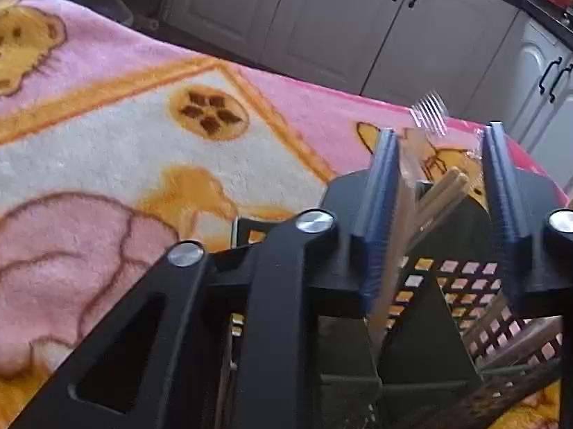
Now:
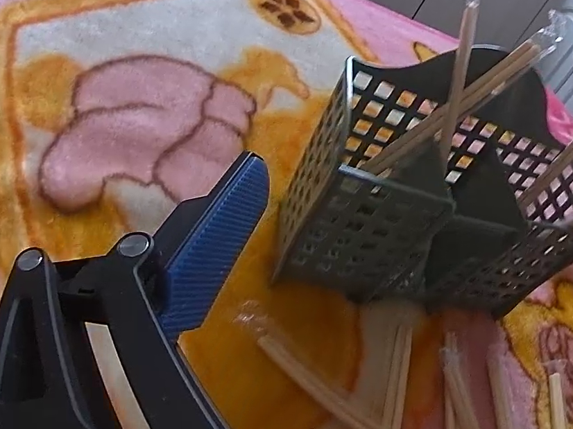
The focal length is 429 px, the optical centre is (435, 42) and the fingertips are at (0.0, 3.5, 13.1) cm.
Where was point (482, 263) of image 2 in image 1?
[439, 408]
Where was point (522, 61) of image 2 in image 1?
[449, 193]
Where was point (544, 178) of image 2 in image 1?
[493, 306]
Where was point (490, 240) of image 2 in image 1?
[439, 395]
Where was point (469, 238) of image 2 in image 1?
[414, 397]
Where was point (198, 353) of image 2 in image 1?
out of view
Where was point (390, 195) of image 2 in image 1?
[306, 385]
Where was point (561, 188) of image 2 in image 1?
[511, 318]
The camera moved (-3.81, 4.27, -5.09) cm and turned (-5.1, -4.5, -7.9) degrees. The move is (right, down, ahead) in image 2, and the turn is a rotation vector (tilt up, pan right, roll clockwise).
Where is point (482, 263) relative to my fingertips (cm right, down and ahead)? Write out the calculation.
Same point in image 1: (439, 408)
Lens distortion: too large to triangulate
Depth by eye ≈ 22.6 cm
Right of the camera ≈ 2.8 cm
Down from the camera ≈ 13.0 cm
From the fingertips = (right, down, depth) - fingertips = (2.8, 13.0, 22.6) - (0.0, 3.5, 13.1) = (2.8, 9.5, 9.5) cm
Between the fingers? no
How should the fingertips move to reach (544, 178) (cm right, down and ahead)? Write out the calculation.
Same point in image 1: (493, 306)
Lens distortion: too large to triangulate
Depth by eye ≈ 28.7 cm
Right of the camera ≈ 7.8 cm
Down from the camera ≈ 9.7 cm
From the fingertips = (right, down, depth) - fingertips = (7.8, 9.7, 28.7) - (0.0, 3.5, 13.1) = (7.8, 6.2, 15.6) cm
Between the fingers? no
